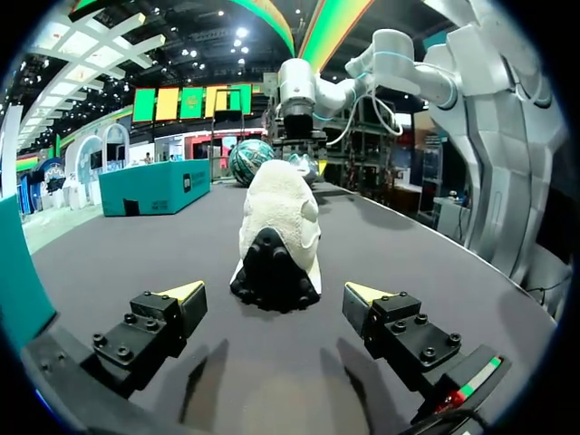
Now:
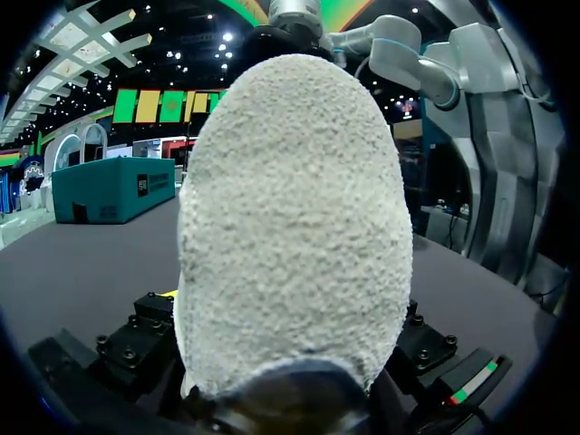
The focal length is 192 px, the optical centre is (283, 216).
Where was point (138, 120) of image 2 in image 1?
[158, 117]
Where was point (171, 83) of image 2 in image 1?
[189, 80]
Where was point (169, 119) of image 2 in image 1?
[189, 114]
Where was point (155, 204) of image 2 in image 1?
[196, 197]
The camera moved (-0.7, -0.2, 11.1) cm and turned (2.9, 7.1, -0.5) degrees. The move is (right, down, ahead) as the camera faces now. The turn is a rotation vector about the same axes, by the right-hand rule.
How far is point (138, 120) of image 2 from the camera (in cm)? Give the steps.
In image 1: (158, 117)
Lens distortion: too large to triangulate
Depth by eye ≈ 374.0 cm
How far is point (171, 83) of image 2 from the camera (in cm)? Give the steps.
In image 1: (189, 80)
Lens distortion: too large to triangulate
Depth by eye ≈ 370.2 cm
